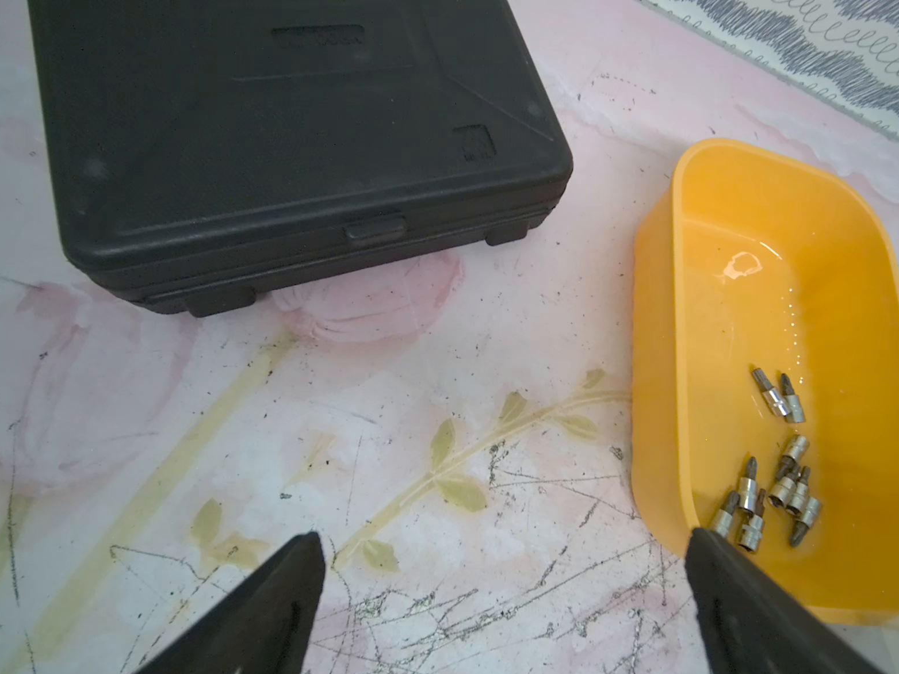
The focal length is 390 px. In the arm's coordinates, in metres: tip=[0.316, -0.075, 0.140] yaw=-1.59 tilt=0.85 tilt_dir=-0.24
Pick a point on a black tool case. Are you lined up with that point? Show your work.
Black tool case: pixel (276, 145)
Spot straight below the gripper: (450, 519)
Gap right in the picture ≈ -0.092 m
Gap up in the picture ≈ 0.148 m
Picture right, in the arm's axes = (cos(yaw), sin(yaw)) = (cos(-1.59), sin(-1.59)) = (-0.019, -1.000)
Picture up, in the arm's axes = (-sin(yaw), cos(yaw)) = (1.000, -0.019)
Move = gap right · picture right + gap up · picture up = -0.092 · (-0.019, -1.000) + 0.148 · (1.000, -0.019) = (0.150, 0.089) m
Target = tip + move = (0.316, -0.075) + (0.150, 0.089) = (0.466, 0.014) m
Distance to move = √(0.150² + 0.089²) = 0.174 m
Lined up (within 0.02 m)? 0.174 ≥ 0.02, so no
